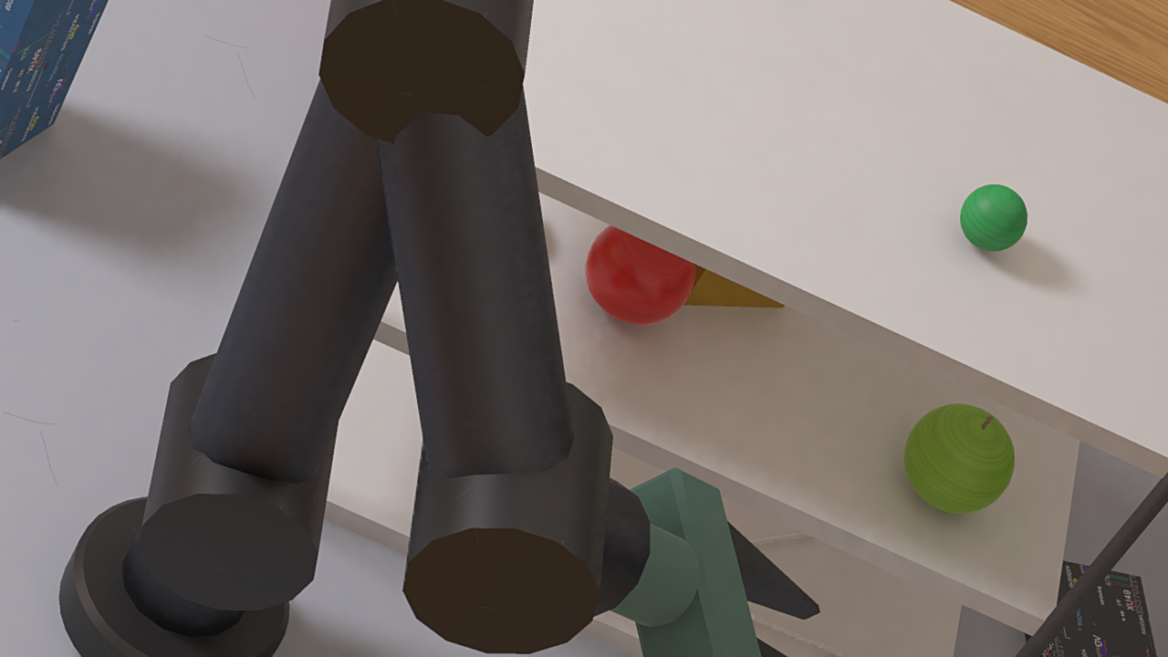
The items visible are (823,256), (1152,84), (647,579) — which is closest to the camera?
(647,579)

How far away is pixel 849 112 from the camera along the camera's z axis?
2074 millimetres

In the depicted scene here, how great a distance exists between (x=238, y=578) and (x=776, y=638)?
0.391m

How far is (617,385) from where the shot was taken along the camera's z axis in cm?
208.1

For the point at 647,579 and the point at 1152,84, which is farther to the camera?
the point at 1152,84

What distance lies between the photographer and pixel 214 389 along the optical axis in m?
1.904

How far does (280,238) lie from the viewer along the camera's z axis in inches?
71.58

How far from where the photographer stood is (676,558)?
188.9 centimetres

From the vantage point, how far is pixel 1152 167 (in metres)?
2.150

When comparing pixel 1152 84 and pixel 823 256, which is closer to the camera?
pixel 823 256

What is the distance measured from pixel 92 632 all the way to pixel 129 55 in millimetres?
463

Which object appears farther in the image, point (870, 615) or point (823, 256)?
point (870, 615)

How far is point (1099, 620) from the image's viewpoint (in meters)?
2.312

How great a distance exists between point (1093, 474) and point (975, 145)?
405mm

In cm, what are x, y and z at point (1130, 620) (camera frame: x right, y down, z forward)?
(33.4, 17.9, 232.2)

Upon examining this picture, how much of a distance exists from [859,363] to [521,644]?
43.0 cm

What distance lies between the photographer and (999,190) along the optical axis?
202.5cm

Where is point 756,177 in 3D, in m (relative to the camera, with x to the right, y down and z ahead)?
(0.091, -0.080, 2.008)

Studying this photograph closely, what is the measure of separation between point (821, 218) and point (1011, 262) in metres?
0.114

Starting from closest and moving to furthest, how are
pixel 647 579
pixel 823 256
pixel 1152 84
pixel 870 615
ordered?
pixel 647 579
pixel 823 256
pixel 870 615
pixel 1152 84

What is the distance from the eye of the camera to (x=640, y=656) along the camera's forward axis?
218.1 cm

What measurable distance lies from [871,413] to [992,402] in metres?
0.087

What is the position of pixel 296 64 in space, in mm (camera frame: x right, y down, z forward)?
(-181, -166, 2386)
